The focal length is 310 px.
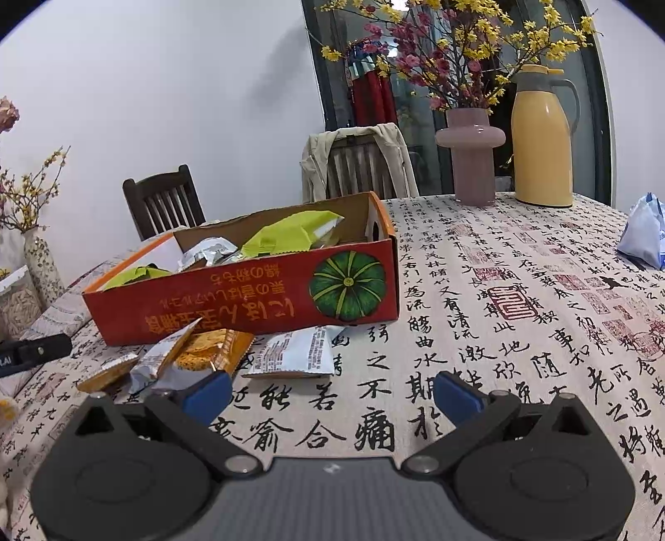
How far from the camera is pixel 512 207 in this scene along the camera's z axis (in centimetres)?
51.9

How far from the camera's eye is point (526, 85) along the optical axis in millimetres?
421

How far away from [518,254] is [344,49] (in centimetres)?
200.1

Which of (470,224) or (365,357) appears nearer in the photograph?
(365,357)

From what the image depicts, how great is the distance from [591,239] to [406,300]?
33.1cm

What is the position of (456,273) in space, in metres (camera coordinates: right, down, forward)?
(0.127, -0.027, 0.302)

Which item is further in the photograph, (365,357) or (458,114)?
(458,114)

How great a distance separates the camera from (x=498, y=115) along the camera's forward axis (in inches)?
94.23

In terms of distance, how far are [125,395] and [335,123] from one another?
2.040m

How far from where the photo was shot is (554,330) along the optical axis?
0.194m

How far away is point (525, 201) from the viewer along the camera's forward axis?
538 millimetres

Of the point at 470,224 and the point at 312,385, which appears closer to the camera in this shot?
the point at 312,385

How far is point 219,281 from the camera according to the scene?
0.233 m

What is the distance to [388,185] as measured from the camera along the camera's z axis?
1.352 metres

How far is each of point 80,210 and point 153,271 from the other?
72.1 centimetres

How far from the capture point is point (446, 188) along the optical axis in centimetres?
198.8

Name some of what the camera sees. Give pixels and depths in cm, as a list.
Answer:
- box (249, 304): 24.4 cm
- jug (540, 137): 44.9 cm
- vase (472, 154): 51.0 cm
- table (520, 333): 20.1 cm

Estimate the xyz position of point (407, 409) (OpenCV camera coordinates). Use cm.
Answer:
(4.2, 6.3, 16.6)
